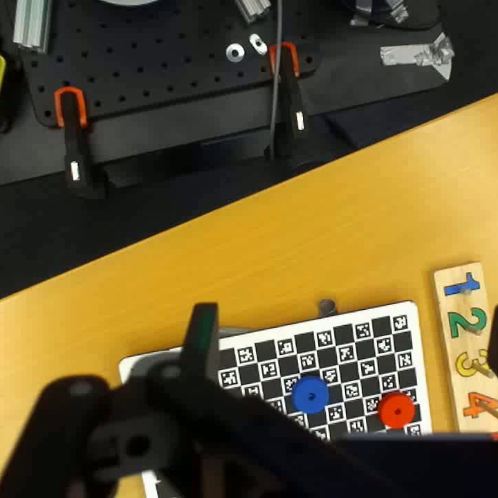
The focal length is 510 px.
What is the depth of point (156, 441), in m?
0.114
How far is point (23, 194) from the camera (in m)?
1.473
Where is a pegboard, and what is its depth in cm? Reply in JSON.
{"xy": [140, 56], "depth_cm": 51.4}
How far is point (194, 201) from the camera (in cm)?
150.8
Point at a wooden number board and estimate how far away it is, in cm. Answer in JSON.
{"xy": [460, 282], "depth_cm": 52.2}
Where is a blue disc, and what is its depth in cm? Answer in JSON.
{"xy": [309, 389], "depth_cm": 50.0}
